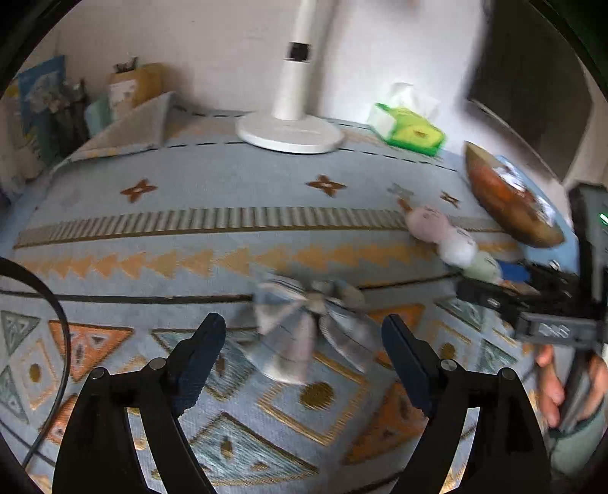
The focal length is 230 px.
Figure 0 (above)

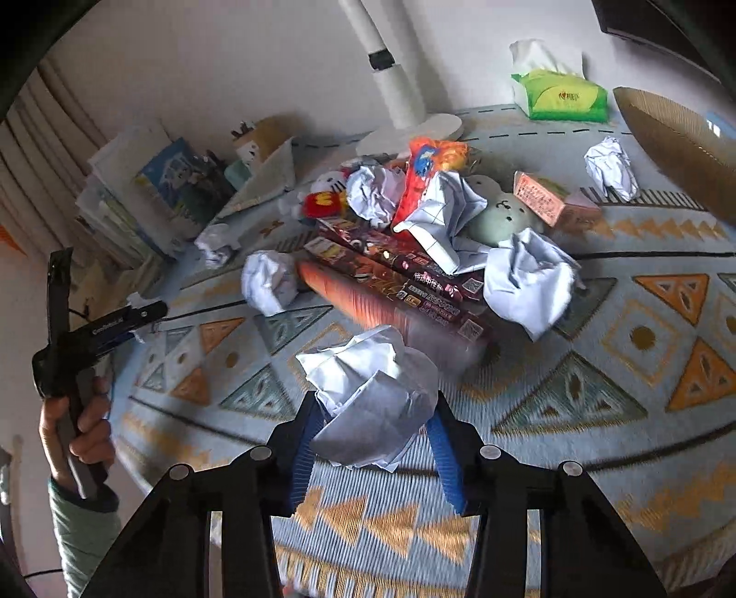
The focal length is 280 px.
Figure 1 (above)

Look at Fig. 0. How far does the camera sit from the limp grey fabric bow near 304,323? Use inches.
4.8
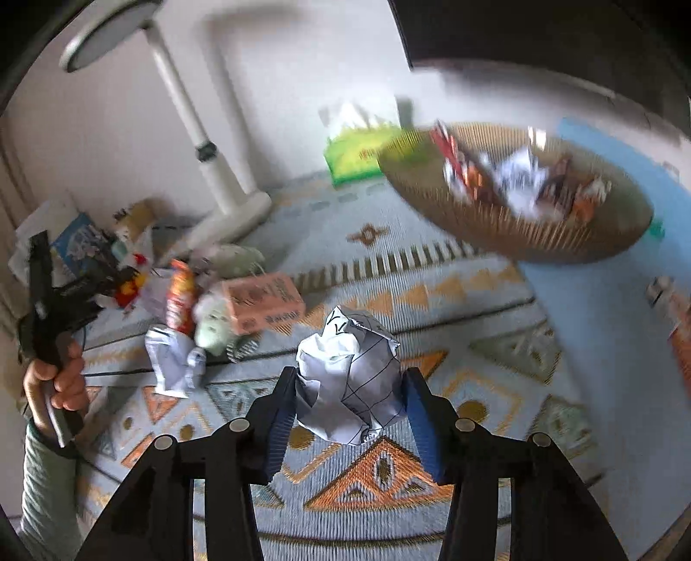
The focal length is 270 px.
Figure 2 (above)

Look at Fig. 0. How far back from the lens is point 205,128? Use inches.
11.7
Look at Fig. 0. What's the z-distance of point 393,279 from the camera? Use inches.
6.7
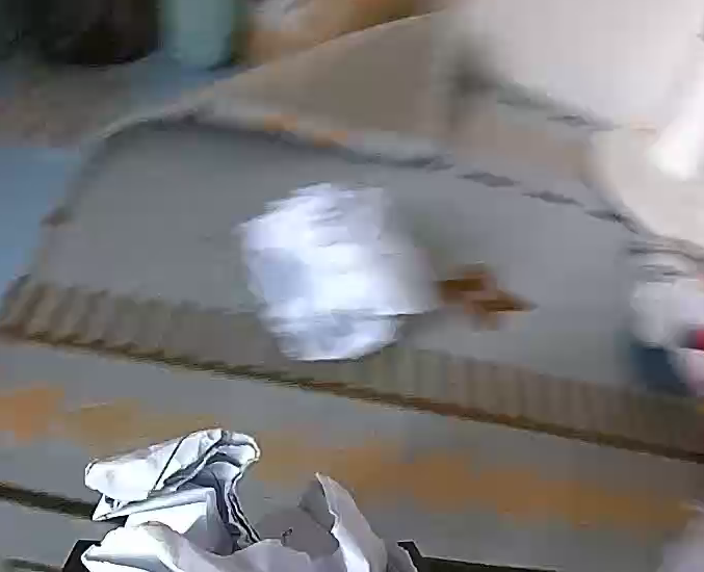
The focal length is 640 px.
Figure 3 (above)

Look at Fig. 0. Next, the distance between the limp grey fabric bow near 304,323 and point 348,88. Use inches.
17.0
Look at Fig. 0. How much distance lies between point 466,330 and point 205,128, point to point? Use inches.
15.9
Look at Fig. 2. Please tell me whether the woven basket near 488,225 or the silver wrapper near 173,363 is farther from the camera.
silver wrapper
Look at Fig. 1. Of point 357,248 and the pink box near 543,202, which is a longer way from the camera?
point 357,248
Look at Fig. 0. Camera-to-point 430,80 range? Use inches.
13.4
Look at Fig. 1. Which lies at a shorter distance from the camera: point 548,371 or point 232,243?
point 548,371
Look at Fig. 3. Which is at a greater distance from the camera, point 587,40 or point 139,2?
point 587,40
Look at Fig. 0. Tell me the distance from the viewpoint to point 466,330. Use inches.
5.8
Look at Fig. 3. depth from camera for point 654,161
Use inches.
16.3
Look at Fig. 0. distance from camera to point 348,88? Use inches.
14.1
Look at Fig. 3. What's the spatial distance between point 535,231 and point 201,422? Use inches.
8.2
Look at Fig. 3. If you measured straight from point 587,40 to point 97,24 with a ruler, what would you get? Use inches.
13.3
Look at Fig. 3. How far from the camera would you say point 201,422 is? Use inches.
7.5
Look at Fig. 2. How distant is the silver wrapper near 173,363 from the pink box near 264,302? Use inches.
3.8
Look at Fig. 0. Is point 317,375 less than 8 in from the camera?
Yes.
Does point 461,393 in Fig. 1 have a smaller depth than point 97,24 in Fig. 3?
Yes.
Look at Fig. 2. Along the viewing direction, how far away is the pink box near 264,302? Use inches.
7.6
